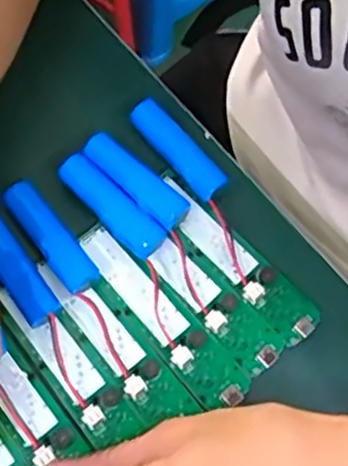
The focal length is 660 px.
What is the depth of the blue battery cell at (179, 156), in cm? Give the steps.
Opposite edges: (137, 104), (216, 191)
Real span ≈ 6.5 cm
Apparent span = √((216 − 137)² + (191 − 104)²) = 118 px
Depth = focal length × real span ÷ apparent span = 660 × 6.5 ÷ 118 = 36.4 cm
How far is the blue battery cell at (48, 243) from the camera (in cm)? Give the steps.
Opposite edges: (13, 185), (87, 287)
Real span ≈ 6.6 cm
Apparent span = √((87 − 13)² + (287 − 185)²) = 126 px
Depth = focal length × real span ÷ apparent span = 660 × 6.6 ÷ 126 = 34.6 cm
